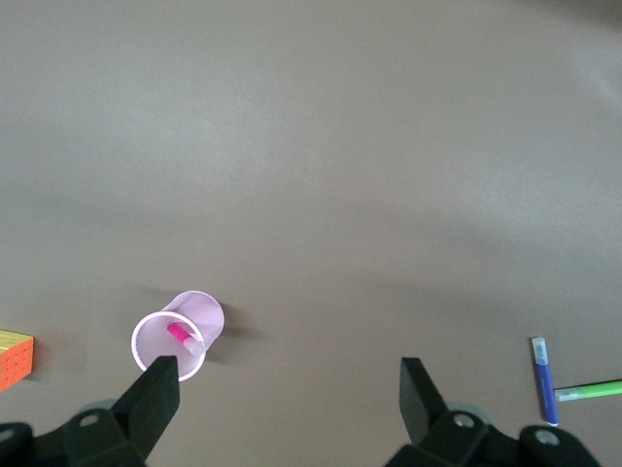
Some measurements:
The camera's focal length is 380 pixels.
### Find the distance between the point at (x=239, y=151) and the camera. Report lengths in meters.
0.501

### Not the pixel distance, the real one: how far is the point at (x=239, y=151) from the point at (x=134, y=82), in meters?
0.164

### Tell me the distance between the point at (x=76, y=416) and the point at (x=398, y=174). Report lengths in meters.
0.450

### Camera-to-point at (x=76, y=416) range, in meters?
0.105

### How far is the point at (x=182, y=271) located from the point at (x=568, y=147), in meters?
0.541

